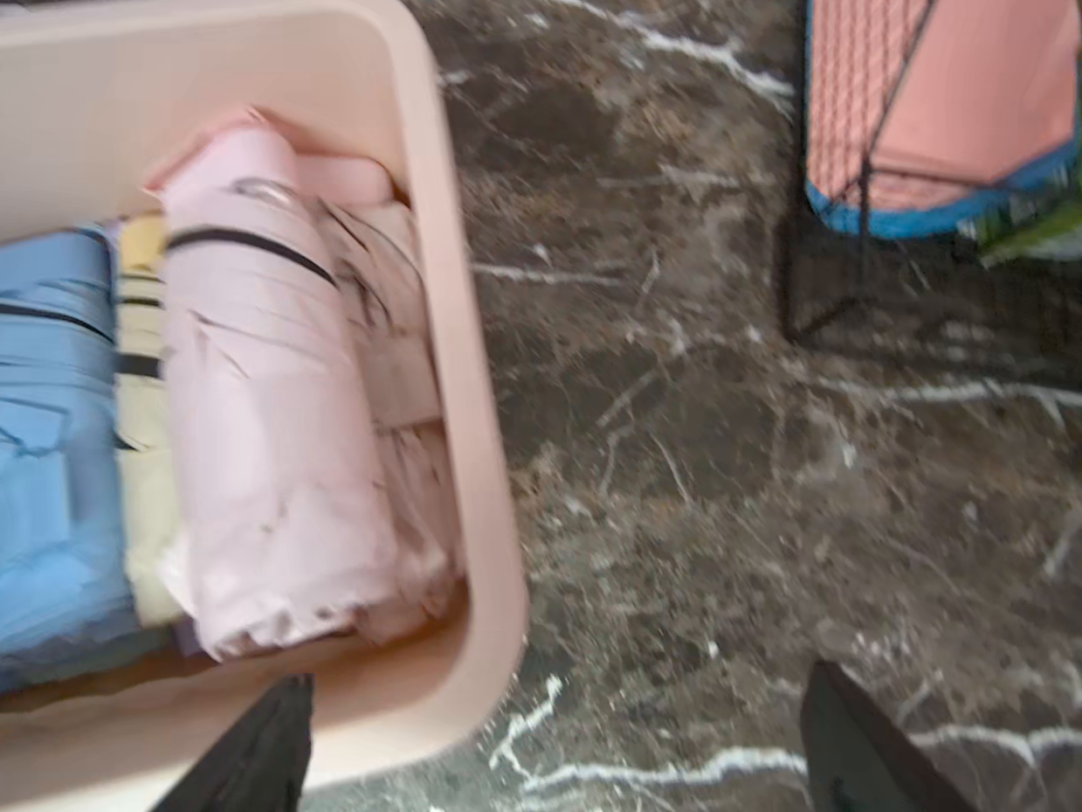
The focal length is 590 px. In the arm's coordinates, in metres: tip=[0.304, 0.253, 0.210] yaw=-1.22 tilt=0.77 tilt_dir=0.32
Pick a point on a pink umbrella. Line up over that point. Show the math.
Pink umbrella: at (267, 412)
Going straight down, the gripper lands at: (527, 618)
Gap right in the image ≈ -0.077 m
Gap up in the image ≈ 0.059 m
Image right, in the arm's axes = (cos(yaw), sin(yaw)) = (cos(-1.22), sin(-1.22)) = (0.344, -0.939)
Image up, in the arm's axes = (-sin(yaw), cos(yaw)) = (0.939, 0.344)
Move = gap right × image right + gap up × image up = -0.077 × (0.344, -0.939) + 0.059 × (0.939, 0.344) = (0.029, 0.093) m
New position = tip + move = (0.304, 0.253) + (0.029, 0.093) = (0.333, 0.346) m
Length of the move = √(0.029² + 0.093²) = 0.097 m
Lined up before the move (within 0.02 m)? 0.097 ≥ 0.02, so no
